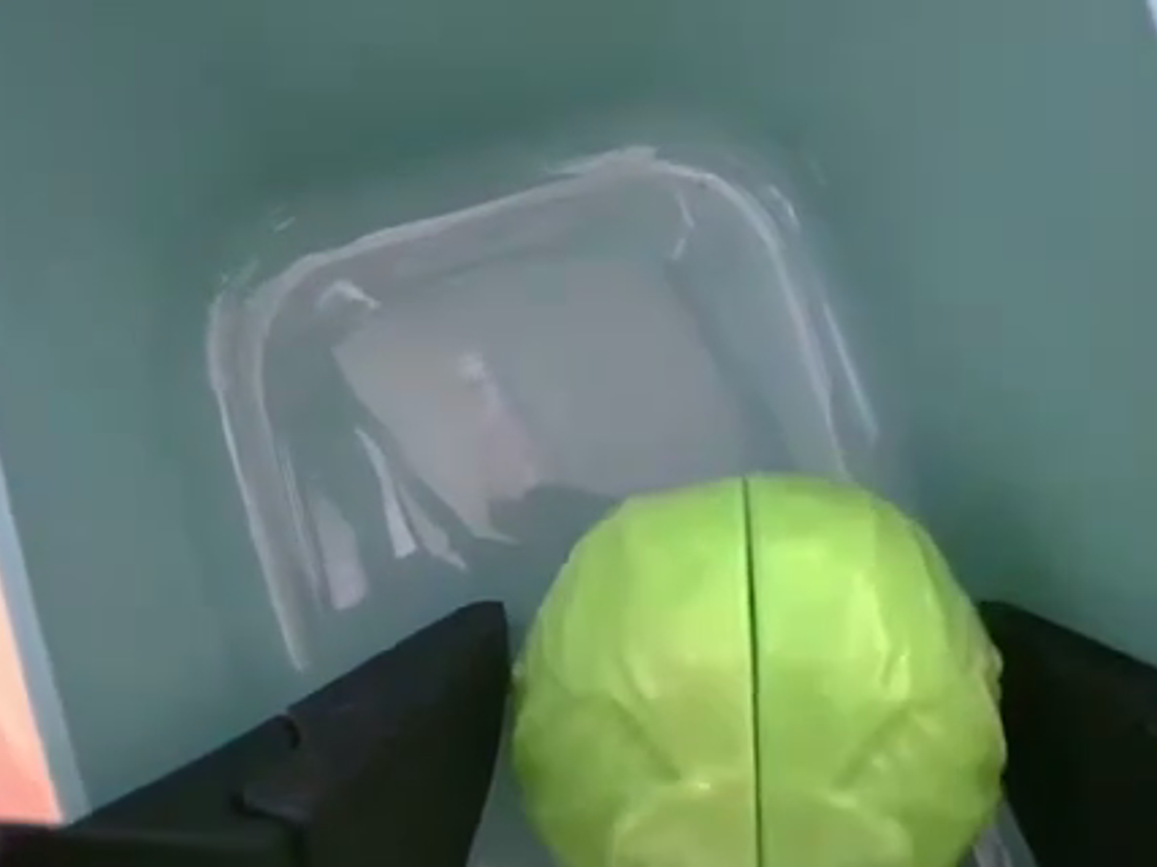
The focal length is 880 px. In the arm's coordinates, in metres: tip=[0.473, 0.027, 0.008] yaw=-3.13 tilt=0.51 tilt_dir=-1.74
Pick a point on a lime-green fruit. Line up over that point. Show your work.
Lime-green fruit: pixel (754, 711)
Where the gripper would land: (743, 648)
Offset right in the image ≈ -0.004 m
Offset up in the image ≈ -0.005 m
Image right, in the arm's axes = (cos(yaw), sin(yaw)) = (cos(-3.13), sin(-3.13)) = (-1.000, -0.012)
Image up, in the arm's axes = (-sin(yaw), cos(yaw)) = (0.012, -1.000)
Move = offset right * image right + offset up * image up = -0.004 * (-1.000, -0.012) + (-0.005) * (0.012, -1.000) = (0.004, 0.005) m
New position = tip + move = (0.473, 0.027) + (0.004, 0.005) = (0.477, 0.032) m
Length of the move = sqrt(0.004^2 + 0.005^2) = 0.006 m
Lined up to begin with (within 0.02 m)? 0.006 < 0.02, so yes
